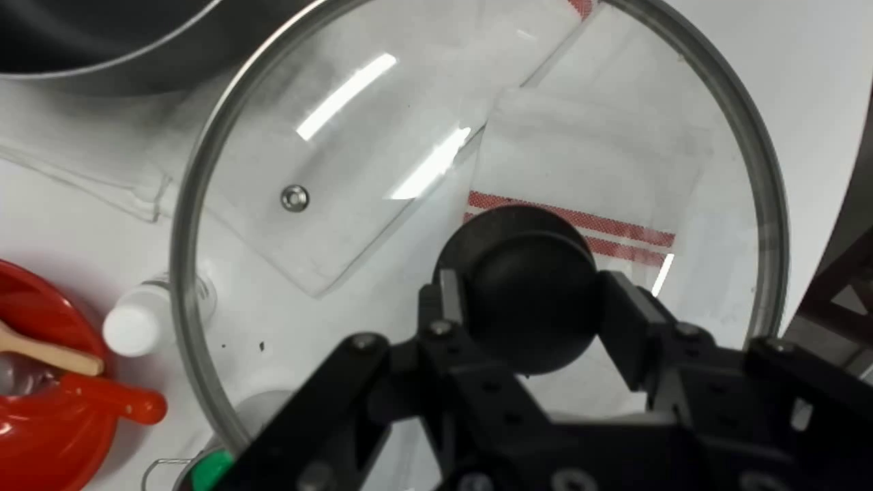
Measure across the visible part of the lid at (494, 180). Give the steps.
True size: about 24.3 cm
Edges: (171, 250), (762, 124)
Size in pixels = sqrt((762 - 171)^2 + (250 - 124)^2) = 604 px
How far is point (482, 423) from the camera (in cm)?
8.8
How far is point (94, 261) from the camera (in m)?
0.321
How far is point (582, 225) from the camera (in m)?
0.336
